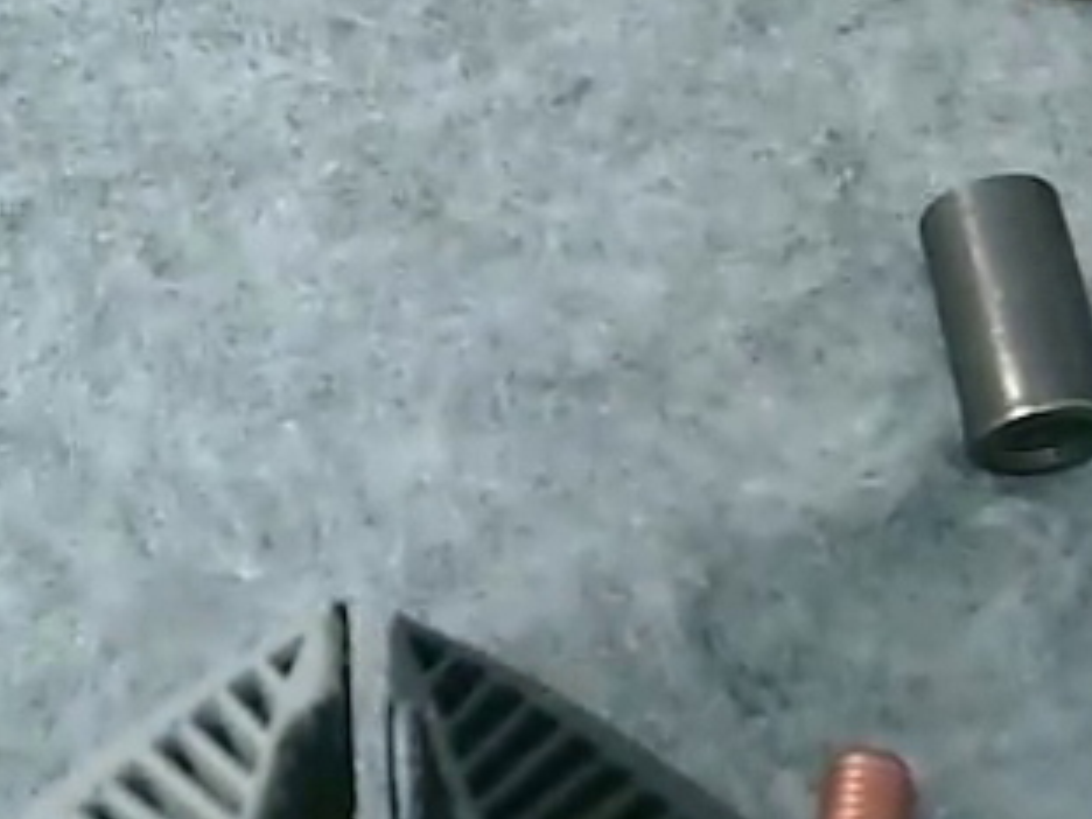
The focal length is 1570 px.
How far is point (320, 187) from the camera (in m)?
0.19
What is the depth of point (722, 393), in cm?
17.5
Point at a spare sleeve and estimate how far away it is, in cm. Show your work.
Pixel: (1016, 323)
Opposite edges: (980, 178), (1053, 470)
Apparent size = √((1053 − 980)² + (470 − 178)²) = 301 px
True size ≈ 3.5 cm
Distance = focal length × true size ÷ apparent size = 1570 × 3.5 ÷ 301 = 18.3 cm
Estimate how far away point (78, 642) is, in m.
0.16
